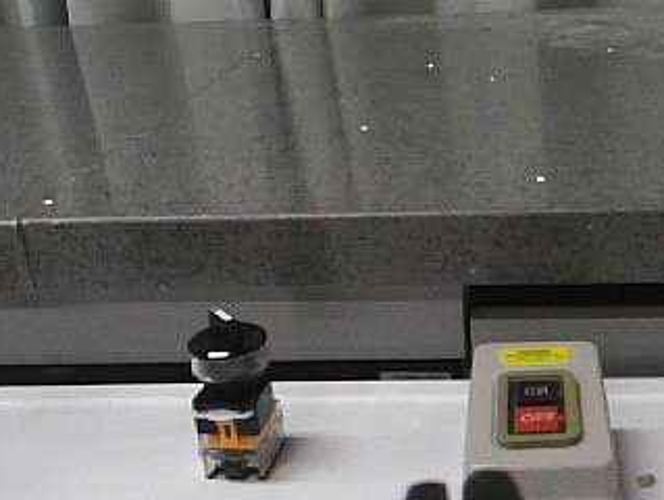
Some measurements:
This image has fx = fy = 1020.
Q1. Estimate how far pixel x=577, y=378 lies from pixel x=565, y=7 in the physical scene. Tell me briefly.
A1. approx 0.765 m

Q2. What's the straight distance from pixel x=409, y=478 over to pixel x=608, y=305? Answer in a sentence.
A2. It comes to 0.141 m.

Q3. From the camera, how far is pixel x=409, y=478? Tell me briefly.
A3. Maybe 0.458 m.

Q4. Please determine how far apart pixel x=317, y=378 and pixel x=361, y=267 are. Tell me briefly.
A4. Just about 0.078 m.

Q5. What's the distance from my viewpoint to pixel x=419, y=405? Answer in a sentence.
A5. It's roughly 0.516 m from the lens.

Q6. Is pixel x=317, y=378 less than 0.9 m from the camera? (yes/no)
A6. Yes

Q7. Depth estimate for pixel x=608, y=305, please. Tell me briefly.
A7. 0.512 m.

